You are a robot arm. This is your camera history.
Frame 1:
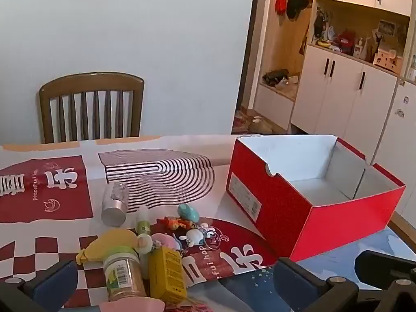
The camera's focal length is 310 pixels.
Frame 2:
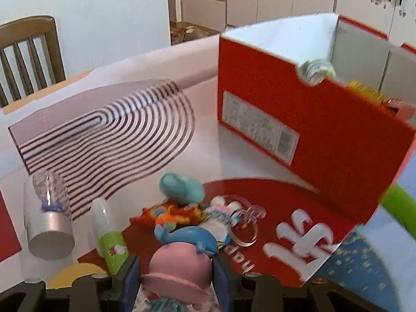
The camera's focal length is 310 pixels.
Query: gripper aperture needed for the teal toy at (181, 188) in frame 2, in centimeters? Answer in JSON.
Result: {"answer_cm": 2.3}
